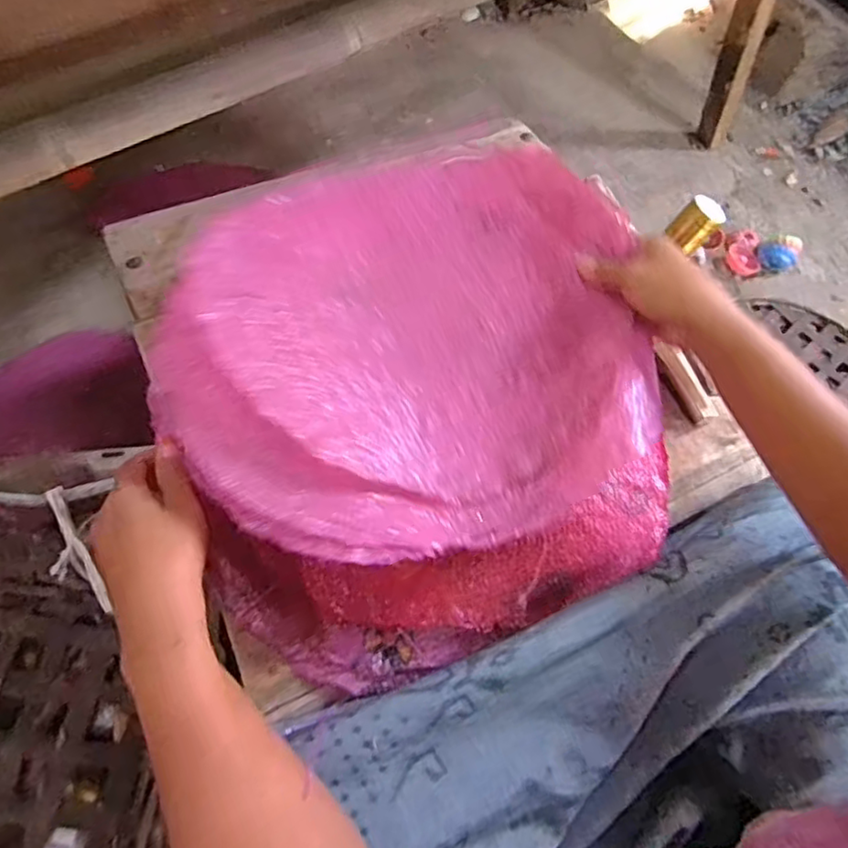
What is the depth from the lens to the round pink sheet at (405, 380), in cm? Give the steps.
Opposite edges: (148, 353), (655, 353)
Real size across the view ≈ 39.6 cm
Size in the image = 655 - 148 = 507 px
Focal length ≈ 630 px
Depth = focal length · real size / size in the image = 630 · 39.6 / 507 = 49.2 cm
